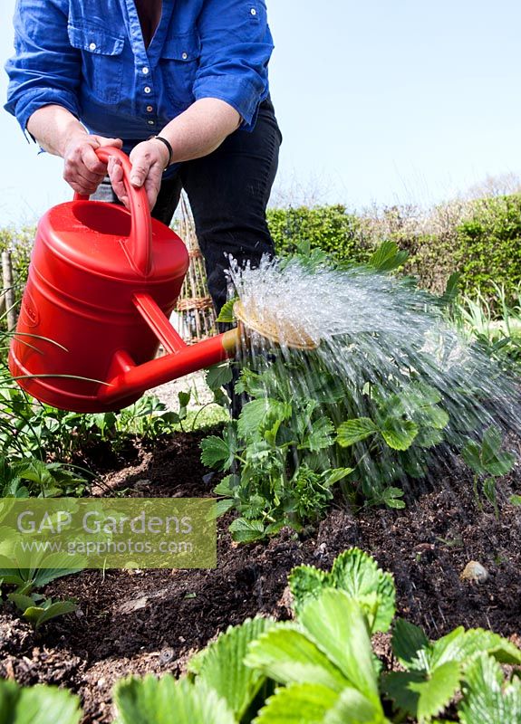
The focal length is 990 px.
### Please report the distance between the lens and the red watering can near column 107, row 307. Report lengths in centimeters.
Around 170.5cm.

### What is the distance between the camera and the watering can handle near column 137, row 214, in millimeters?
Around 1650mm.

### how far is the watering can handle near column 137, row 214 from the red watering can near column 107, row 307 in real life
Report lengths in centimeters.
Around 17.2cm.

